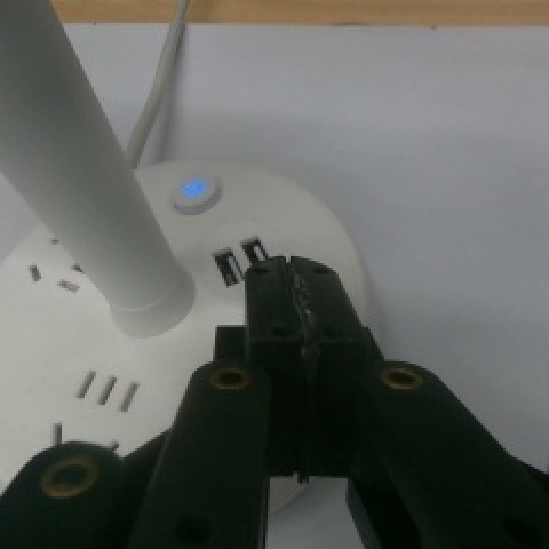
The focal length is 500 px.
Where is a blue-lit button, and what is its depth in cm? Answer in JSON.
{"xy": [200, 188], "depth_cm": 15.7}
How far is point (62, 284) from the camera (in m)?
0.15
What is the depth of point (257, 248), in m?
0.14
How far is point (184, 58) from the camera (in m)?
0.27
